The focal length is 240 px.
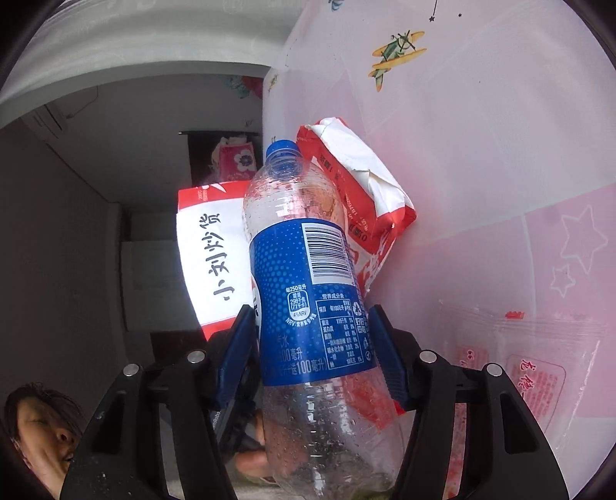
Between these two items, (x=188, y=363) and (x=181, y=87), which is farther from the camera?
(x=181, y=87)

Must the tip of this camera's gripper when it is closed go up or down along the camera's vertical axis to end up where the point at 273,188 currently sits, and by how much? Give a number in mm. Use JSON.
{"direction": "up", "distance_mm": 74}

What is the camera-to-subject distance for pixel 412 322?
0.182 meters

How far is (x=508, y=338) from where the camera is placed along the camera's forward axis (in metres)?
0.102

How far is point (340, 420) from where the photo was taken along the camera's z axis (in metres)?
0.078

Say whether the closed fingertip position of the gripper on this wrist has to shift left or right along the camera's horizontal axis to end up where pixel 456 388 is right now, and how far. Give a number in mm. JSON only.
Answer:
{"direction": "right", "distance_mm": 50}

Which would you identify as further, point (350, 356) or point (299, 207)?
point (299, 207)

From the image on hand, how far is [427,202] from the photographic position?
0.162 m

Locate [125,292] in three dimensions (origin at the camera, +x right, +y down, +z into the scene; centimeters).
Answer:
(-301.9, 63.7, 288.0)

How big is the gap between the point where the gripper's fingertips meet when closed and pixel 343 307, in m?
0.032

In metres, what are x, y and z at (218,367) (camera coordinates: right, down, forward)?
(-0.033, 0.039, 0.070)

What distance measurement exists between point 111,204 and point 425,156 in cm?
422.1

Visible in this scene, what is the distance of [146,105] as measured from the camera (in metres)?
1.411

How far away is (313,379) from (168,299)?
3.958m

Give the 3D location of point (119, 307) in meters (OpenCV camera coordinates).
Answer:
(-2.887, 0.820, 2.579)

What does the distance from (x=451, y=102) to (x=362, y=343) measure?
0.550 feet

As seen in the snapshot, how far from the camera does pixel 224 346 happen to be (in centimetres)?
8.1

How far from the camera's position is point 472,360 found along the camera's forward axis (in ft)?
0.413

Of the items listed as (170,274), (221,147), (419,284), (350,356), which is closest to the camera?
(350,356)

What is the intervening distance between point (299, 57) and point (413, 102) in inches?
13.74

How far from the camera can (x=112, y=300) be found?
2512 millimetres

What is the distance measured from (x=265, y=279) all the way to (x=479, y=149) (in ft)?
0.494

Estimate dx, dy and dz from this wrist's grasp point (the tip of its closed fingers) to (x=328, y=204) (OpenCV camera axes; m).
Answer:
(0.007, -0.063, 0.001)

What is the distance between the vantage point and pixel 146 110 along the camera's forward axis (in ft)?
4.841

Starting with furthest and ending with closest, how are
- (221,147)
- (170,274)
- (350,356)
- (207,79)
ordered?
1. (170,274)
2. (221,147)
3. (207,79)
4. (350,356)

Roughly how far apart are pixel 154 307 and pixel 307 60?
392.5cm

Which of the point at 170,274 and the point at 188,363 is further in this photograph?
the point at 170,274
